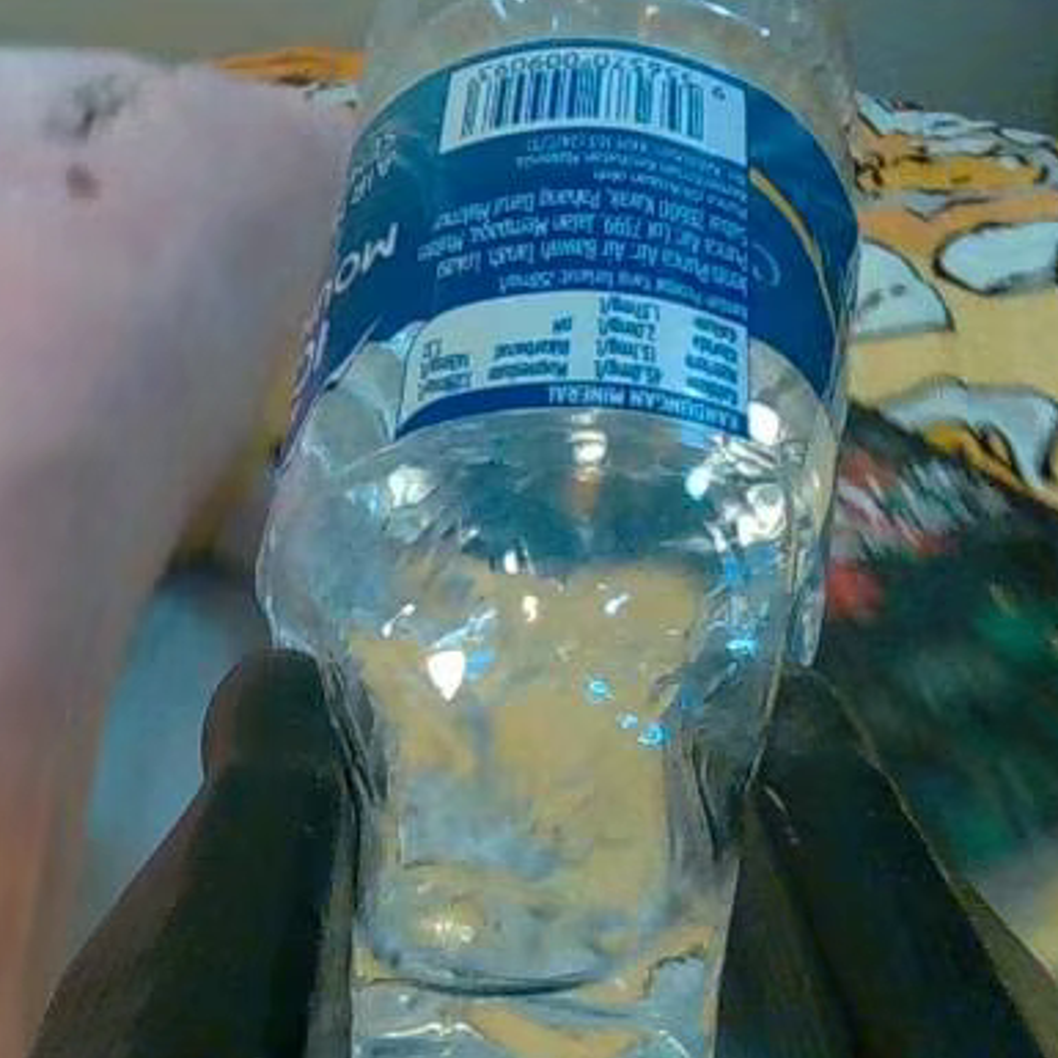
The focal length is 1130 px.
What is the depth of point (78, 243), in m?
0.263
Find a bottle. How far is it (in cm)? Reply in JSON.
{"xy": [542, 550], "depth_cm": 9.1}
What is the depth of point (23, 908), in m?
0.175
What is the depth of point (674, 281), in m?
0.096
